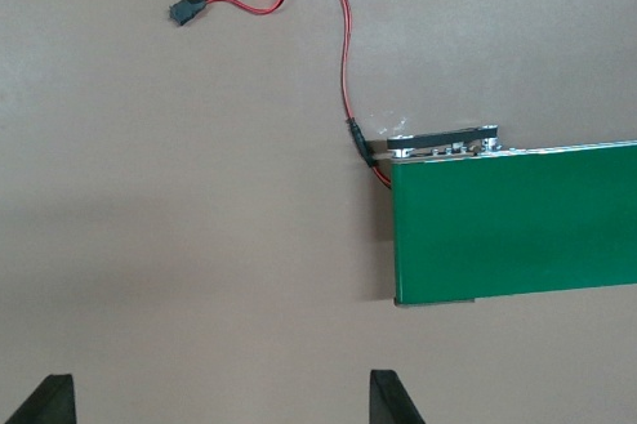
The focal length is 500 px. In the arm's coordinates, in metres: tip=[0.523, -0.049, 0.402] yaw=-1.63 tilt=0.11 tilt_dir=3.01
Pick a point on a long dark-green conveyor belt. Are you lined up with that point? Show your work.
Long dark-green conveyor belt: pixel (522, 222)
Spot straight below the gripper: (250, 177)
Error right in the image ≈ 0.277 m
Error up in the image ≈ -0.039 m
Image right, in the arm's axes = (cos(yaw), sin(yaw)) = (cos(-1.63), sin(-1.63)) = (-0.059, -0.998)
Image up, in the arm's axes = (-sin(yaw), cos(yaw)) = (0.998, -0.059)
Move = error right × image right + error up × image up = 0.277 × (-0.059, -0.998) + (-0.039) × (0.998, -0.059) = (-0.055, -0.274) m
Target = tip + move = (0.523, -0.049) + (-0.055, -0.274) = (0.468, -0.323) m
Distance to move = √((-0.055)² + (-0.274)²) = 0.279 m
Lined up (within 0.02 m)? 0.279 ≥ 0.02, so no
